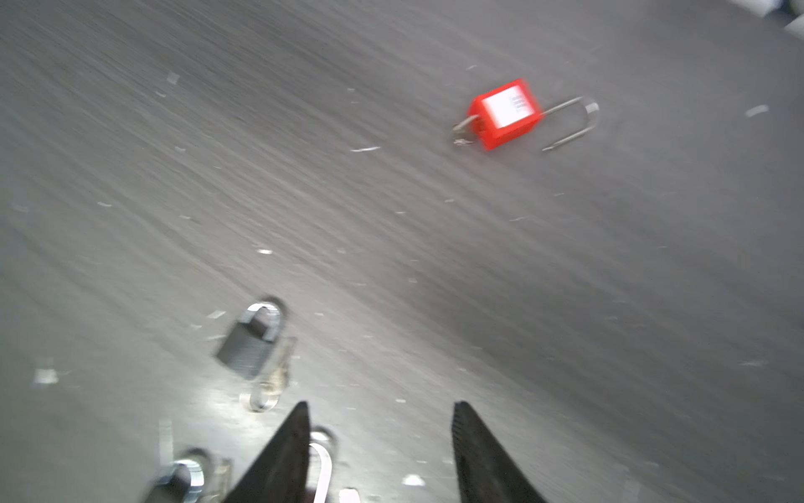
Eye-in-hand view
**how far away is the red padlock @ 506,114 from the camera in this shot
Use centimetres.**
22.9

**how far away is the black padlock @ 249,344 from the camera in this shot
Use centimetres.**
20.8

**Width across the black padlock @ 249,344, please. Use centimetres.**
3.4

